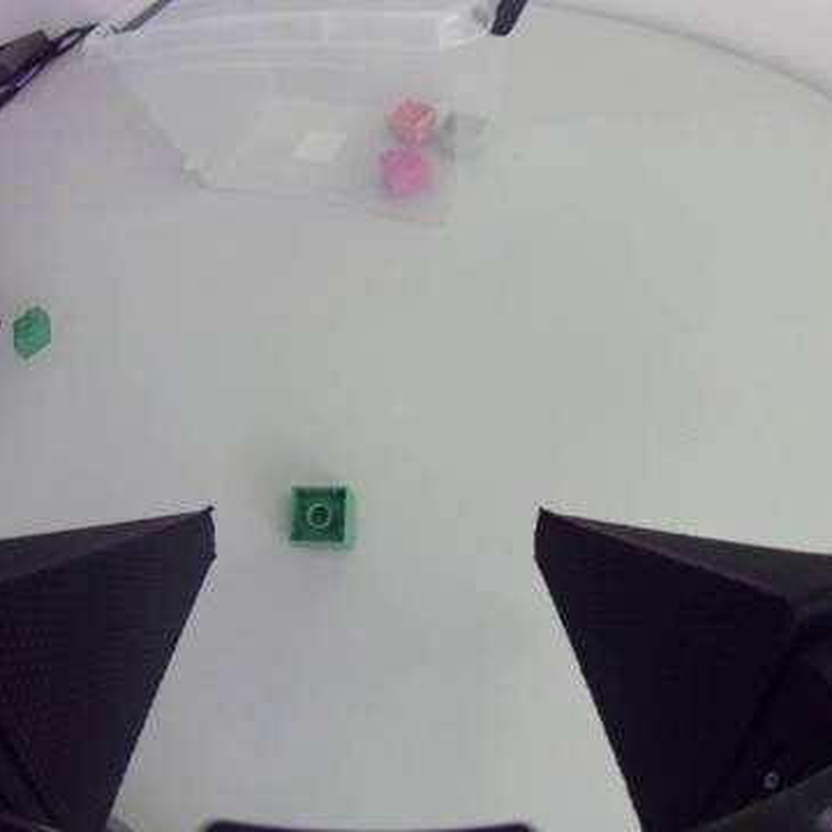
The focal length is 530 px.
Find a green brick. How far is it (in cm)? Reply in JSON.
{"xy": [322, 504], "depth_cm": 27.4}
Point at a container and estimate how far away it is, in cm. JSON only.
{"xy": [322, 100], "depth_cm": 27.9}
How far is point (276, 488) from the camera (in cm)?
30.3
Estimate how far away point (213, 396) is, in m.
0.336
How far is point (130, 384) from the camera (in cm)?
35.2
